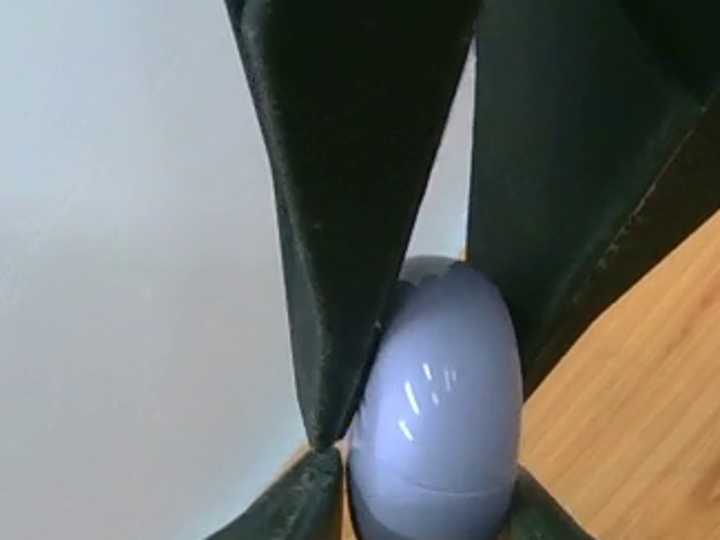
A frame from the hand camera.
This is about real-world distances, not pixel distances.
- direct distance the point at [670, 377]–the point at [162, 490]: 0.444 metres.
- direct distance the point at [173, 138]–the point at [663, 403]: 0.390 metres.
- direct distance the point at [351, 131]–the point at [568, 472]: 0.350 metres.
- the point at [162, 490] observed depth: 0.689 metres.
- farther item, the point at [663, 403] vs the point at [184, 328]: The point at [184, 328].
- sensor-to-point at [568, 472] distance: 0.405 metres.
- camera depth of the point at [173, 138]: 0.624 metres.
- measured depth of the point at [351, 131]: 0.089 metres.
